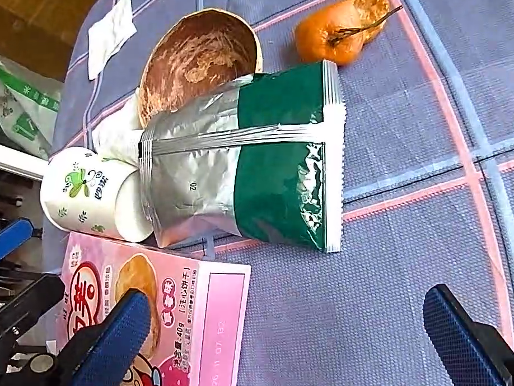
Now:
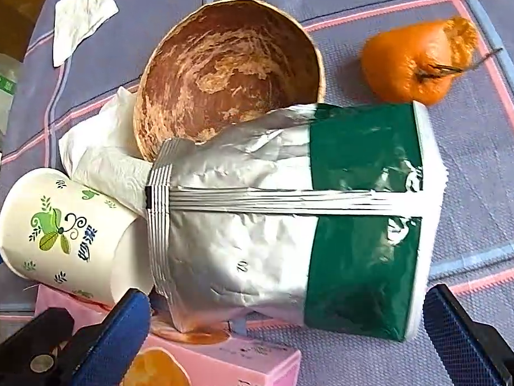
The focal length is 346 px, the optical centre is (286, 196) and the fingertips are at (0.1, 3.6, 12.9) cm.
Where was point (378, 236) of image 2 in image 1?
[286, 157]
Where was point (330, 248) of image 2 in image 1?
[249, 168]
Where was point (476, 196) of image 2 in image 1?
[389, 129]
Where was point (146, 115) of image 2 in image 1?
[147, 101]
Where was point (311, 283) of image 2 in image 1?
[237, 194]
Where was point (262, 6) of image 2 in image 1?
[220, 12]
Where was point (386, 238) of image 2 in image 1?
[292, 159]
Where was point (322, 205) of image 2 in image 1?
[244, 138]
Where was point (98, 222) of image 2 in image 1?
[110, 173]
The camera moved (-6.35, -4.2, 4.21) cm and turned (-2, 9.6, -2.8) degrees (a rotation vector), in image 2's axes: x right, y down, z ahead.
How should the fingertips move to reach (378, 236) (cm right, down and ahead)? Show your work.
Same point in image 1: (286, 157)
Lens distortion: small
With the camera's turn undone = (286, 157) rotated by (2, -9.6, 2.8) degrees = (230, 143)
Parallax in x = 230 - 378 = -148 px
Pixels from centre = 230 - 286 = -56 px
Depth = (focal length * move right - pixels from centre * move ahead) / parallax = (346 * (-6.35) - (-56) * 4.21) / (-148) = (-2197.1 - (-235.76)) / (-148) = -1961.34 / (-148) = 13.3 cm
Right of the camera = (x - centre x) * depth / focal length = (378 - 286) * 13.3 / 346 = 3.5 cm
Down from the camera = (y - centre y) * depth / focal length = (236 - 196) * 13.3 / 346 = 1.5 cm
From the fingertips = (right, down, depth) - fingertips = (3.5, 1.5, 13.3) - (0.1, 3.6, 12.9) = (3.4, -2.1, 0.4) cm
Between the fingers? no
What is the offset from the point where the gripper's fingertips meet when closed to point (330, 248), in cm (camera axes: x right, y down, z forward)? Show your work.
Same point in image 1: (249, 168)
Lens distortion: small
With the camera's turn undone = (249, 168) rotated by (2, -9.6, 2.8) degrees = (190, 151)
Parallax in x = 190 - 330 = -140 px
Pixels from centre = 190 - 286 = -96 px
Depth = (focal length * move right - pixels from centre * move ahead) / parallax = (346 * (-6.35) - (-96) * 4.21) / (-140) = (-2197.1 - (-404.16)) / (-140) = -1792.94 / (-140) = 12.8 cm
Right of the camera = (x - centre x) * depth / focal length = (330 - 286) * 12.8 / 346 = 1.6 cm
Down from the camera = (y - centre y) * depth / focal length = (248 - 196) * 12.8 / 346 = 1.9 cm
From the fingertips = (right, down, depth) - fingertips = (1.6, 1.9, 12.8) - (0.1, 3.6, 12.9) = (1.5, -1.7, -0.1) cm
Between the fingers? maybe
